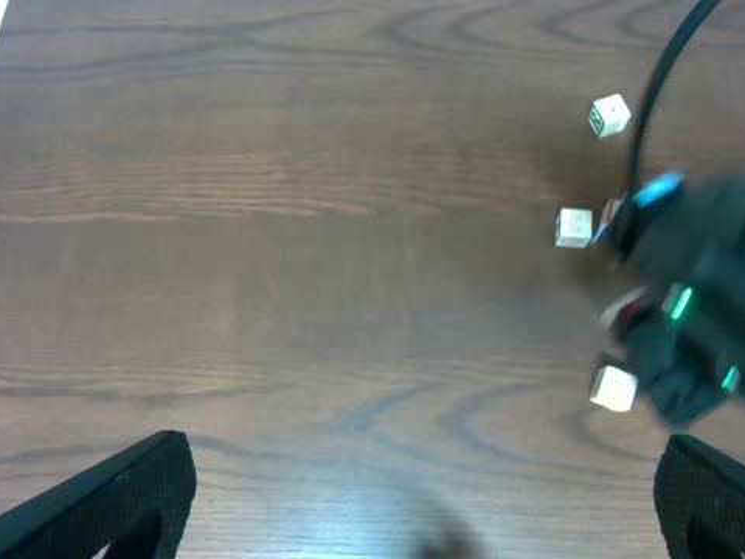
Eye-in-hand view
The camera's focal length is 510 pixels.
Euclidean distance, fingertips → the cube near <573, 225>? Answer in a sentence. The gap from the gripper tips to the cube near <573, 225> is around 0.435 m.
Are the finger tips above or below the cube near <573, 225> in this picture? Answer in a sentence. The finger tips appear below the cube near <573, 225> in the picture.
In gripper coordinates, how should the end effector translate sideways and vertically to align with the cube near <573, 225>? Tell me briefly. The gripper should go 0.151 m right and 0.098 m down.
